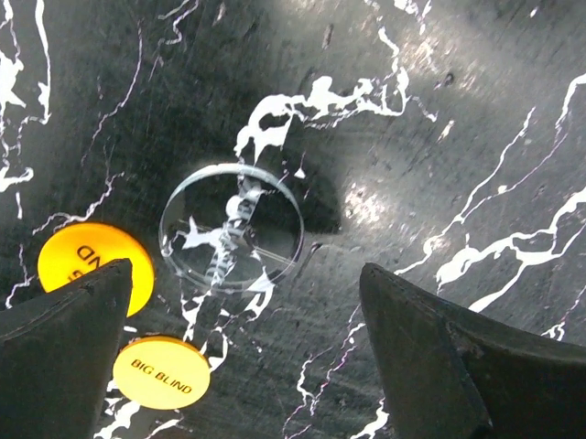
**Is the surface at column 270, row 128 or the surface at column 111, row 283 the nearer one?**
the surface at column 111, row 283

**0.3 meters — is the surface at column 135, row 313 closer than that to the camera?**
yep

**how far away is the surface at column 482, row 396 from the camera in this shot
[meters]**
approx. 0.07 meters

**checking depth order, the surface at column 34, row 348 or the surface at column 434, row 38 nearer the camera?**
the surface at column 34, row 348

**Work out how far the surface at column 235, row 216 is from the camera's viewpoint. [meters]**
approx. 0.16 meters

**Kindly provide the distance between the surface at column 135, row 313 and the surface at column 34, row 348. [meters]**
approx. 0.10 meters

